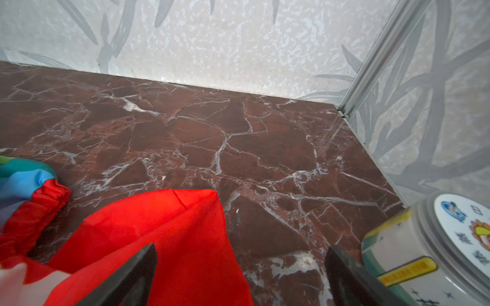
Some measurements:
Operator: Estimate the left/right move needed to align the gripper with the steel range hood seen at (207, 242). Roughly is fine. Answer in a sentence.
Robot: I don't see the steel range hood anywhere in the frame.
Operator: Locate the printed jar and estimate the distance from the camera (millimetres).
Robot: (437, 252), 128 mm
